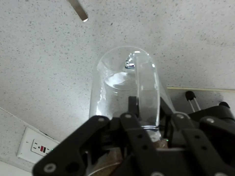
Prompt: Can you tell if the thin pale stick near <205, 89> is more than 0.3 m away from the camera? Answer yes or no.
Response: Yes.

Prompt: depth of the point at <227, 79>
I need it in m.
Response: 0.407

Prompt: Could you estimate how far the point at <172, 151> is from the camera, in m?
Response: 0.097

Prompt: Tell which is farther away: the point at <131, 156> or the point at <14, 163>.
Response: point at <14, 163>

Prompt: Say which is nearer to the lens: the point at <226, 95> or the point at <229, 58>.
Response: point at <229, 58>

